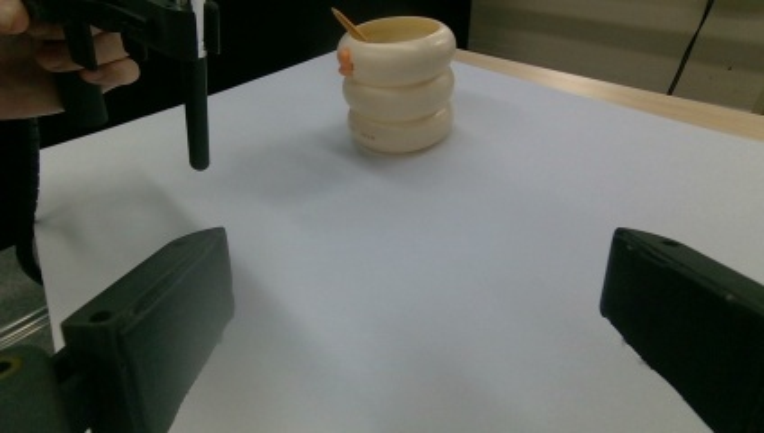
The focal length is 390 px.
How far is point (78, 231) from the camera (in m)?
0.322
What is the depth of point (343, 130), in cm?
41.2
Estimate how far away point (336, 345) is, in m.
0.218
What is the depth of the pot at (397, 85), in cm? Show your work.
Actual span ≈ 9.4 cm
Edge pixels: (345, 81), (453, 86)
Apparent span = √((453 − 345)² + (86 − 81)²) = 108 px
Depth = focal length × actual span ÷ apparent span = 390 × 9.4 ÷ 108 = 33.9 cm
